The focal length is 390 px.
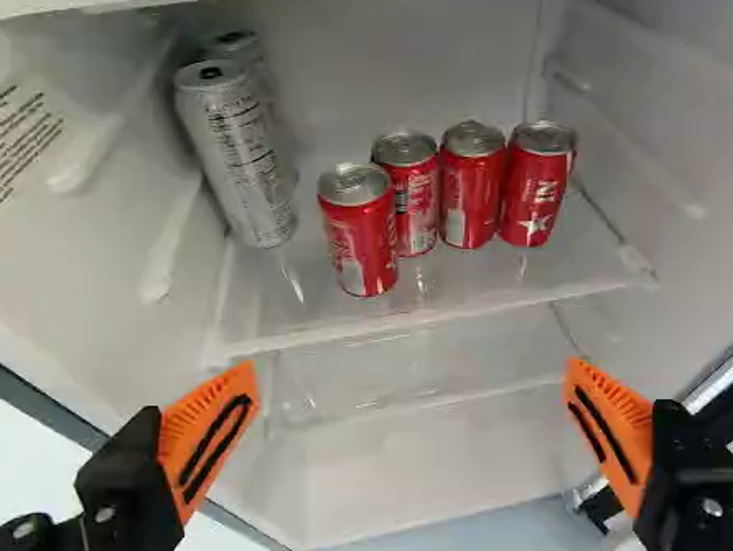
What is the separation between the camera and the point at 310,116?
1.543 feet

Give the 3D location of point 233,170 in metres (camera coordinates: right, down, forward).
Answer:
(-0.110, -0.087, 0.345)

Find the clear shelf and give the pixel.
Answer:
(509,281)

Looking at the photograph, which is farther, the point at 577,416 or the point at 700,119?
the point at 700,119

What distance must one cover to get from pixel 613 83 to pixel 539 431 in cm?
50.4

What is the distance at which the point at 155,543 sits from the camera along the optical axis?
12.0 cm

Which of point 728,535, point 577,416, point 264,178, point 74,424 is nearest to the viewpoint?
point 728,535

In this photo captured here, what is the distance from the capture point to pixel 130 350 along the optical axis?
0.798 ft

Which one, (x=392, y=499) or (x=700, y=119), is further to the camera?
(x=392, y=499)

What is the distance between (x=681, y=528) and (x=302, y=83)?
0.47 metres

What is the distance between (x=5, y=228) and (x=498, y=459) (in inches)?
24.41

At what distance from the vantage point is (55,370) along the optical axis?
0.19 metres

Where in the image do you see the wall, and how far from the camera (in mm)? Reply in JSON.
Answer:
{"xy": [50, 152], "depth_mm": 205}

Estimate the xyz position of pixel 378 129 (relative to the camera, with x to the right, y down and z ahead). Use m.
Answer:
(0.016, -0.178, 0.487)

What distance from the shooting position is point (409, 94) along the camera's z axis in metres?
0.46

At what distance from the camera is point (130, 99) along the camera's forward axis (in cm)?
28.1

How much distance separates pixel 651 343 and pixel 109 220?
442mm

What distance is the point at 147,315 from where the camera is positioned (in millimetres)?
264

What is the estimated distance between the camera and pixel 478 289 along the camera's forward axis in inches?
14.02
